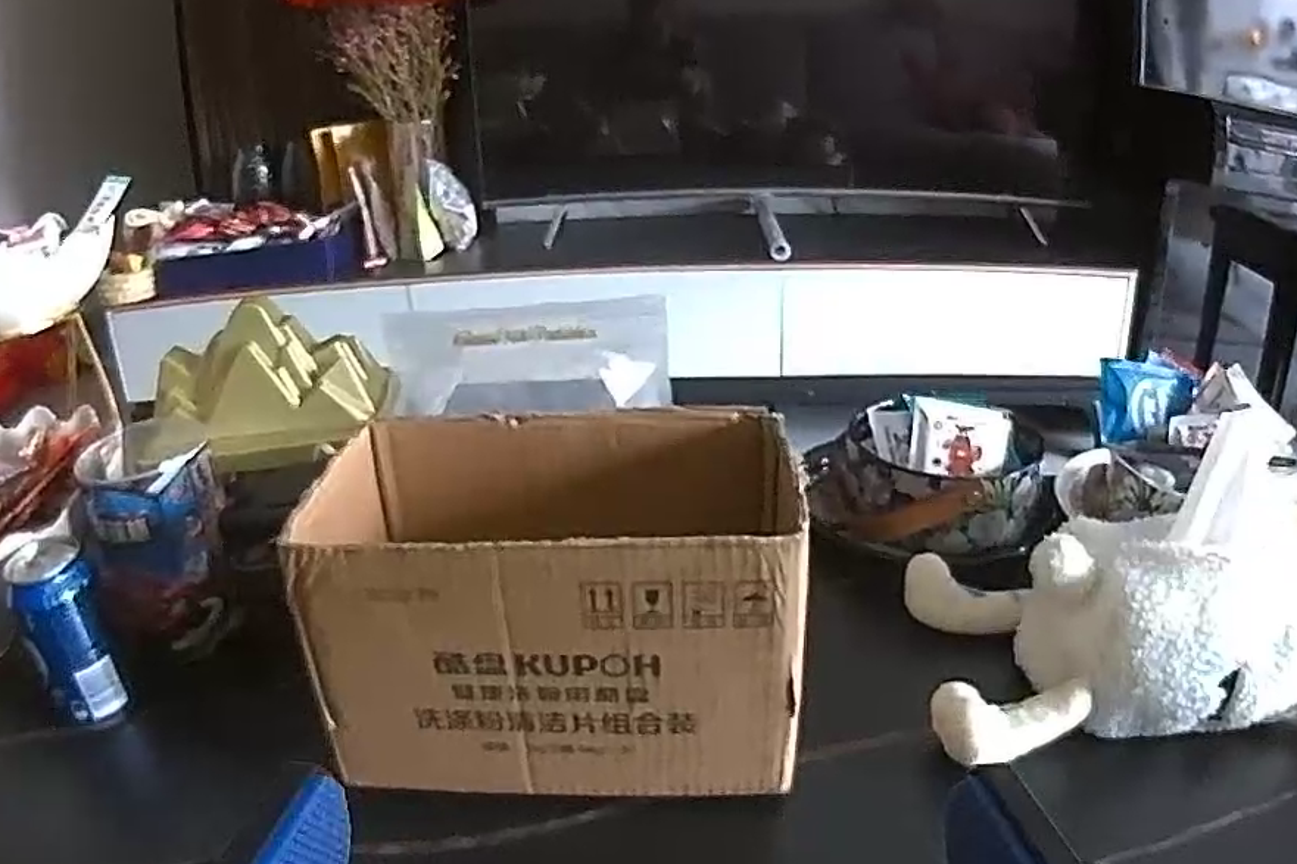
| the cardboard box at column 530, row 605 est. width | 22.7 cm |
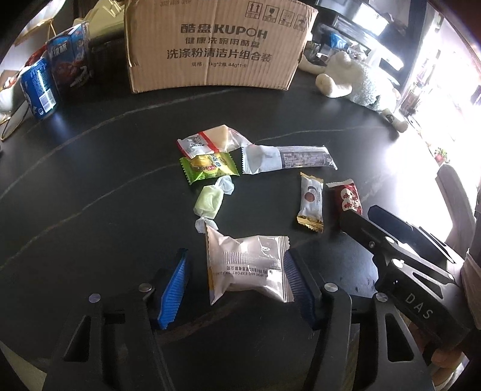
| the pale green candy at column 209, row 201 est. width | 1.8 cm |
